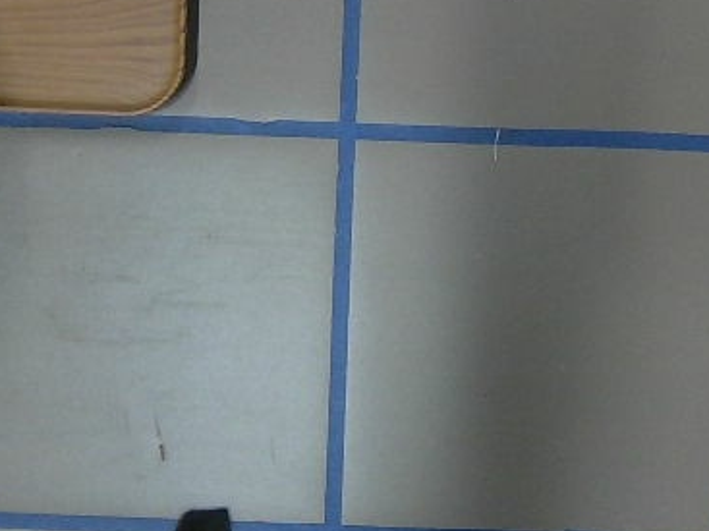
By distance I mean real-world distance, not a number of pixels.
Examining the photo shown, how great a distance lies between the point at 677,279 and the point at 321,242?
0.209 metres

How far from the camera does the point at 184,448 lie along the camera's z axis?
0.549 meters

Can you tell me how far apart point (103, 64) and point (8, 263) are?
0.426ft

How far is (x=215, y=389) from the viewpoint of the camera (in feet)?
1.782

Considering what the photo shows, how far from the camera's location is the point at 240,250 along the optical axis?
53.3 centimetres

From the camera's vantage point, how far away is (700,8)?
49.3 cm

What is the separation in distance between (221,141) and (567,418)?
26.0cm

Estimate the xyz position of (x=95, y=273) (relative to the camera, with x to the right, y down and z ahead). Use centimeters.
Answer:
(-15.1, 0.4, 54.2)

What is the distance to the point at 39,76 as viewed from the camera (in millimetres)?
531

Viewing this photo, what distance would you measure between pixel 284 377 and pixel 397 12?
22.4 centimetres

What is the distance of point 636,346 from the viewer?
0.517 metres

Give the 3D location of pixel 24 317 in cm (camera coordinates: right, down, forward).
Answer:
(-19.4, 3.0, 54.9)

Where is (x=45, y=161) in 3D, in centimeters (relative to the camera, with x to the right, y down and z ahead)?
(-18.0, -6.2, 53.8)

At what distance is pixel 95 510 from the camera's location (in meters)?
0.558

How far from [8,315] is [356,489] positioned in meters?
0.229

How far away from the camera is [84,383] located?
55.0 centimetres

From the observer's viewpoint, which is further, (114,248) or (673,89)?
(114,248)

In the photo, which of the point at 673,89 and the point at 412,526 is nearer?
the point at 673,89

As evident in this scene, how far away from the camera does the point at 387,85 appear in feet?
1.688

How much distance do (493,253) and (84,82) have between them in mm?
258

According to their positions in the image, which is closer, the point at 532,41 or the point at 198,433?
the point at 532,41
